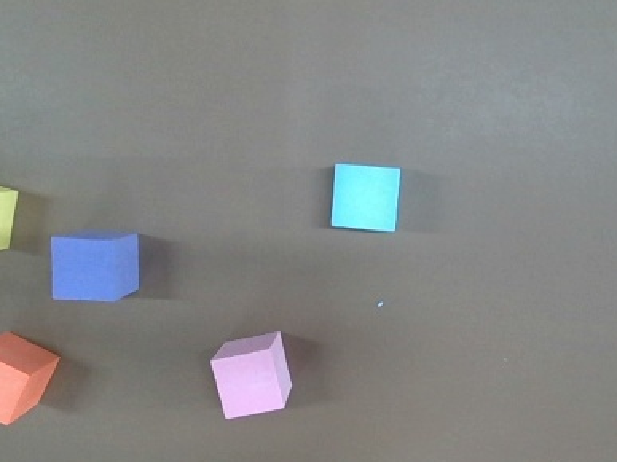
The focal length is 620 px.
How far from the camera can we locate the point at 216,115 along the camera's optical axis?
25.26 inches

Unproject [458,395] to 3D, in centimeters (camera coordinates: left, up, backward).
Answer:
(-16.0, -17.7, -64.1)

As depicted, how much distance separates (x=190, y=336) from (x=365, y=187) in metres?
0.257

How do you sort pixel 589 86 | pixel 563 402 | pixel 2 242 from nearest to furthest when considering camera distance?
pixel 589 86 < pixel 563 402 < pixel 2 242

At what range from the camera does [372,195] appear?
0.571 metres

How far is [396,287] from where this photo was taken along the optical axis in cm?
63.7

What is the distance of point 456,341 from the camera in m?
0.634

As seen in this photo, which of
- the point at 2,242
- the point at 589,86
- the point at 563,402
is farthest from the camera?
the point at 2,242

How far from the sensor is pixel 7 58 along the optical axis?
0.664m

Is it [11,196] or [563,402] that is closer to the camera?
[563,402]

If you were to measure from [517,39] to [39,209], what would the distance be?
51.7 centimetres

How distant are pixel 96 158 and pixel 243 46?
0.621ft

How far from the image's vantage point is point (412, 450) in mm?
656

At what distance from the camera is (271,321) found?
660mm

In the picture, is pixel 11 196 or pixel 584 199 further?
pixel 11 196

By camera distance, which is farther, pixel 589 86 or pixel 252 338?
pixel 252 338

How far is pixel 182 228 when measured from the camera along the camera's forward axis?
66.1cm

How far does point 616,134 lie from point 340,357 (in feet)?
1.195

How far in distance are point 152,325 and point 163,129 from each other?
0.206 m

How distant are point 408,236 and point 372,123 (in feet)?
0.394

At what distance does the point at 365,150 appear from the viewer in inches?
24.58

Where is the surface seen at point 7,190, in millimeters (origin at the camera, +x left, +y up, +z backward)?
(302, 40, -666)

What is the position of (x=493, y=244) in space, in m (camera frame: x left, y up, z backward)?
(-0.190, -0.014, -0.617)
